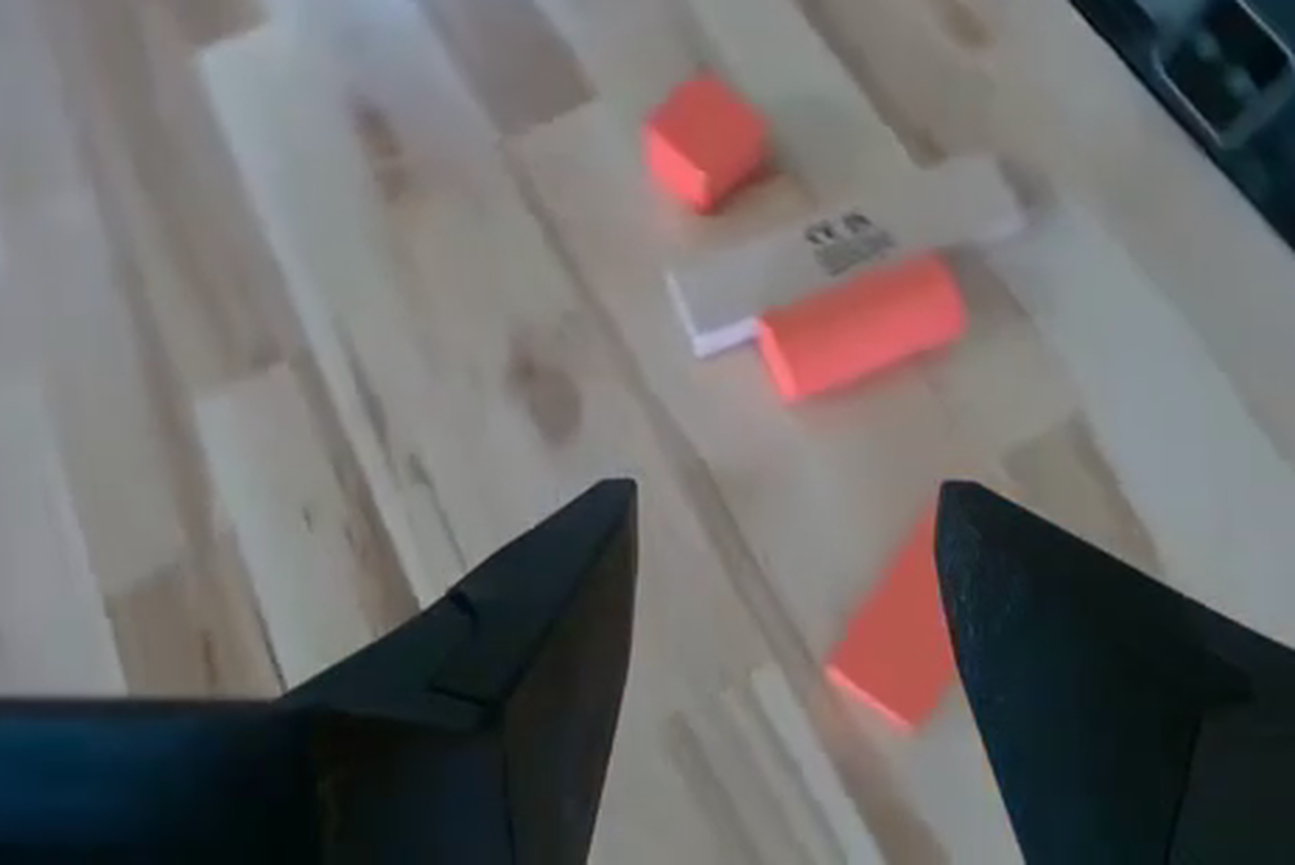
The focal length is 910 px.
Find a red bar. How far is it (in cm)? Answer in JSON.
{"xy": [902, 634], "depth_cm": 25.8}
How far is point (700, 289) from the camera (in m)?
0.30
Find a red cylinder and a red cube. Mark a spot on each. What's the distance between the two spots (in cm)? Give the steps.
Red cylinder: pixel (860, 323), depth ≈ 28.1 cm
Red cube: pixel (706, 138), depth ≈ 30.0 cm
Gap in the image plane ≈ 7.8 cm
Depth gap = 30.0 − 28.1 = 1.9 cm
Straight-line distance = √(gap in the image plane² + depth gap²) = √(7.8² + 1.9²) = 8.0 cm
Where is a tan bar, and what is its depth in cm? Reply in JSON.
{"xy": [840, 244], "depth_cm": 30.2}
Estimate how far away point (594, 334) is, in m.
0.31
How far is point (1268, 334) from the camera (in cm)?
30.1
